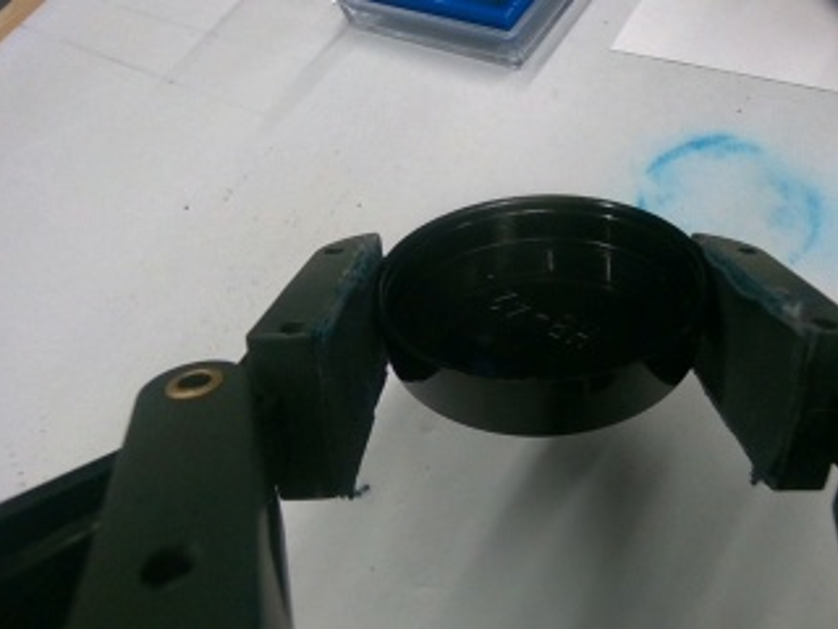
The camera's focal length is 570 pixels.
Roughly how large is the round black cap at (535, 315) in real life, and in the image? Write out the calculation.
Physical span ≈ 4.8 cm
Endpoints: (380, 331), (709, 298)
Span in pixels = √((709 - 380)² + (331 - 298)²) = 331 px
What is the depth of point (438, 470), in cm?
13.9
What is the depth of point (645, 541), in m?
0.12
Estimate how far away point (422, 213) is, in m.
0.18
